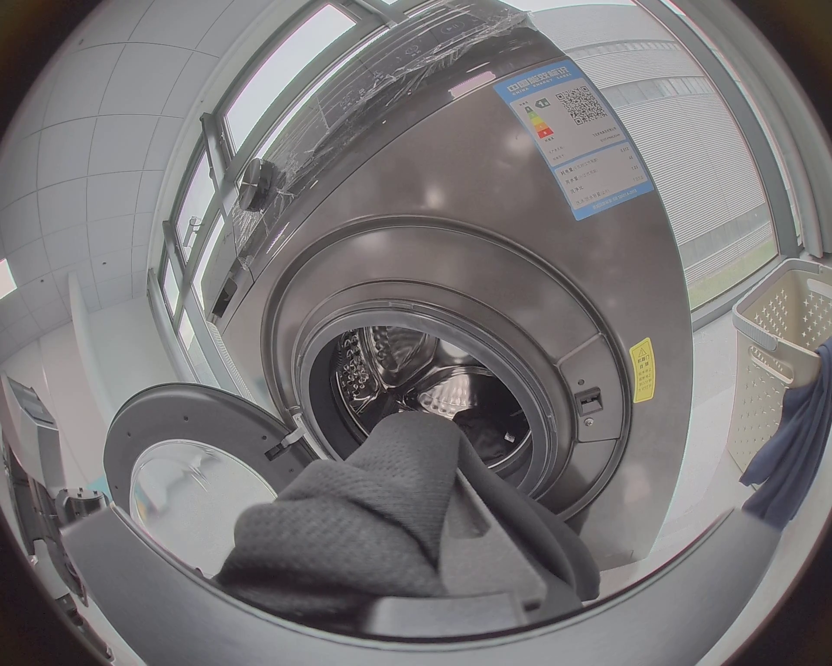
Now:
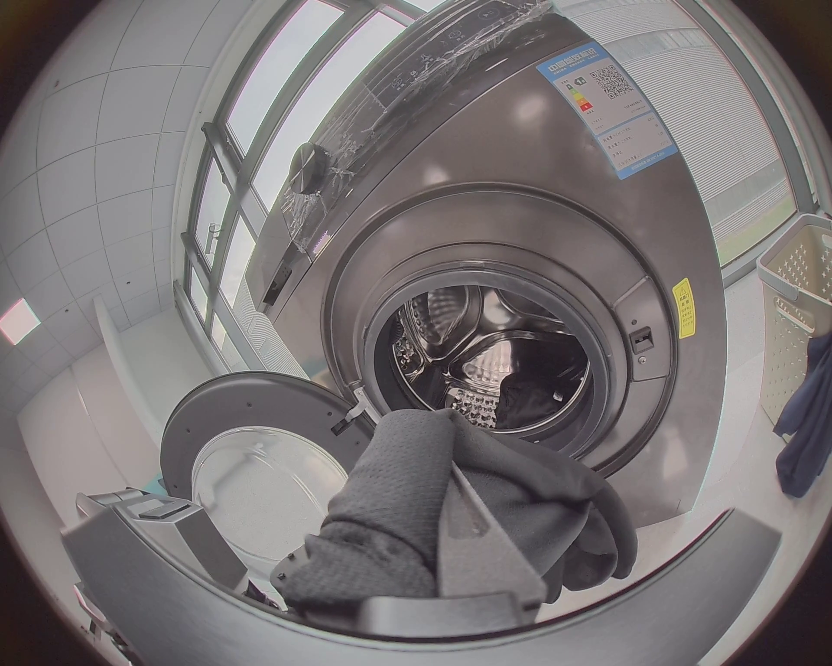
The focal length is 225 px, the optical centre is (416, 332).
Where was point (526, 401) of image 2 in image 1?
[475, 441]
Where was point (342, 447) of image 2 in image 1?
[276, 473]
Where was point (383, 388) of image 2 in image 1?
[319, 417]
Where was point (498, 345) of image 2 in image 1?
[456, 377]
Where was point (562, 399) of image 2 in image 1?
[513, 441]
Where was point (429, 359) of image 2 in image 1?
[385, 386]
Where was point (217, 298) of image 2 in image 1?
[188, 293]
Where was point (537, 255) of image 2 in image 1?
[474, 301]
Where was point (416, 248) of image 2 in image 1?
[349, 281]
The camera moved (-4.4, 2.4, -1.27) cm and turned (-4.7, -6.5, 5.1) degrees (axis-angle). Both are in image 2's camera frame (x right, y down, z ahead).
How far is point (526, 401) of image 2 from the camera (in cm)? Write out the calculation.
Match in image 1: (475, 441)
Lens distortion: too large to triangulate
Depth by eye ≈ 39.9 cm
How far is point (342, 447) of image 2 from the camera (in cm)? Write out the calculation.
Match in image 1: (276, 473)
Lens distortion: too large to triangulate
Depth by eye ≈ 32.9 cm
